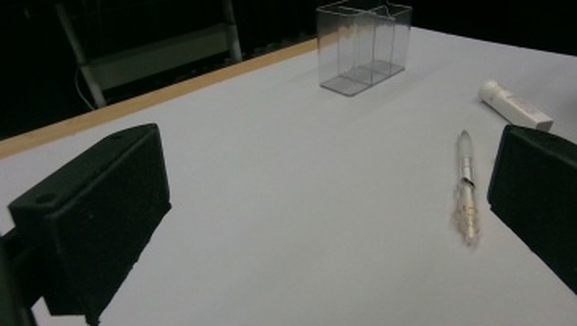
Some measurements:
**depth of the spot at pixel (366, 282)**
21.8 centimeters

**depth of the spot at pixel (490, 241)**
23.4 centimeters

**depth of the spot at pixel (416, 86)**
44.6 centimeters

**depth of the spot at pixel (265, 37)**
261.4 centimeters

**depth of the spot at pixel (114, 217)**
7.3 centimeters

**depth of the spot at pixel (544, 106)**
37.3 centimeters

